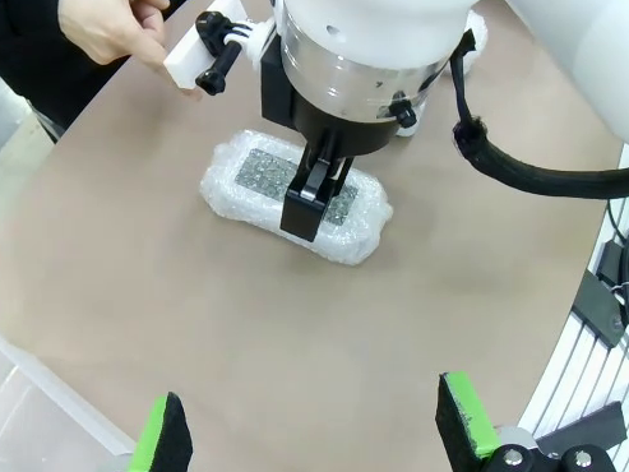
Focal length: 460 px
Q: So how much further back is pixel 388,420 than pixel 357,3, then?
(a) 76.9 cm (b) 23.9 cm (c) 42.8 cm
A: (b) 23.9 cm
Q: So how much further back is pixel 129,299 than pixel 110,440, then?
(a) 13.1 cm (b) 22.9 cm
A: (a) 13.1 cm
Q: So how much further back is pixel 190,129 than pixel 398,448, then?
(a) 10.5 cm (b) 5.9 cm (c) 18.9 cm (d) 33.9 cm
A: (a) 10.5 cm
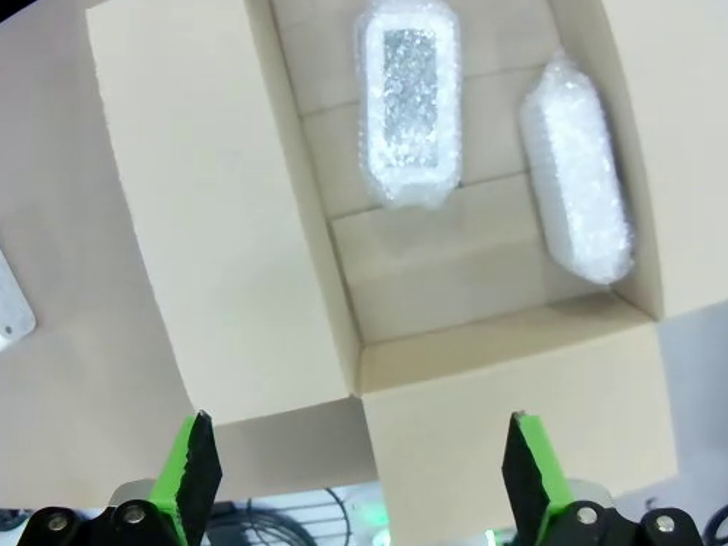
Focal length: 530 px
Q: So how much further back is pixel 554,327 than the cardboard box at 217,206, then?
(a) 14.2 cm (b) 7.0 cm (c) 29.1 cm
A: (b) 7.0 cm
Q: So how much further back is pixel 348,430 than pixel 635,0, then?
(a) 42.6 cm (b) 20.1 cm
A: (b) 20.1 cm
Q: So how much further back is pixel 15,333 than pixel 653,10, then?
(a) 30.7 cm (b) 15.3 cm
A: (b) 15.3 cm
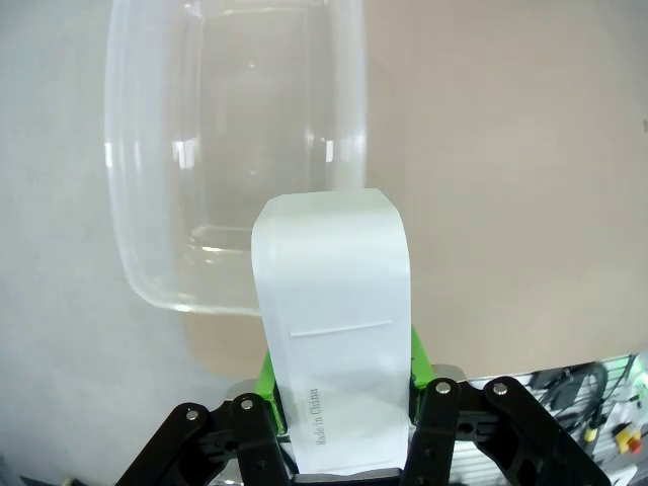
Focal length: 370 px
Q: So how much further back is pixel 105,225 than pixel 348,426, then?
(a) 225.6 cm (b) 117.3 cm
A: (b) 117.3 cm
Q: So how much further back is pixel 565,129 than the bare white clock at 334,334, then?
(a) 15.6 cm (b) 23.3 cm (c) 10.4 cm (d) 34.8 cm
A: (b) 23.3 cm
